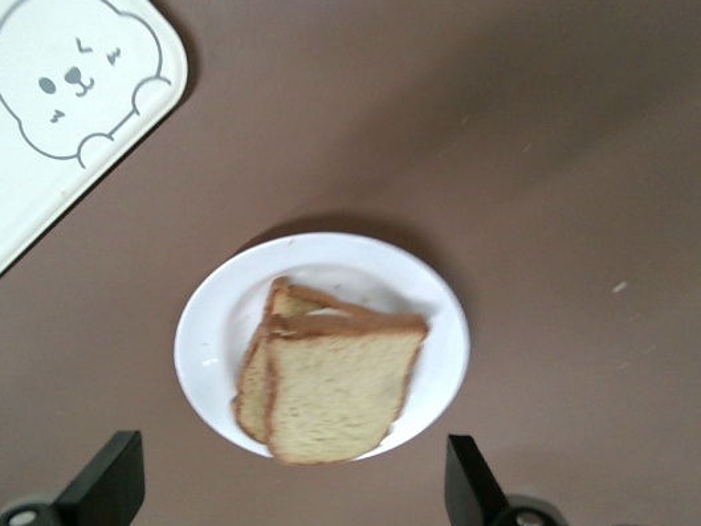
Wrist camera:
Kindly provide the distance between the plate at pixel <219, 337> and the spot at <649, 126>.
It comes to 349 mm.
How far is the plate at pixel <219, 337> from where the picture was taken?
Its depth is about 399 mm.
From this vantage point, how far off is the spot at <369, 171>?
Estimated at 363 mm.
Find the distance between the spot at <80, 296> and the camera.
Estimated at 394 mm.
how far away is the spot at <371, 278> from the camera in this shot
Somewhere near 387 mm.
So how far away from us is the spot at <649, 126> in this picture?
360 mm from the camera.
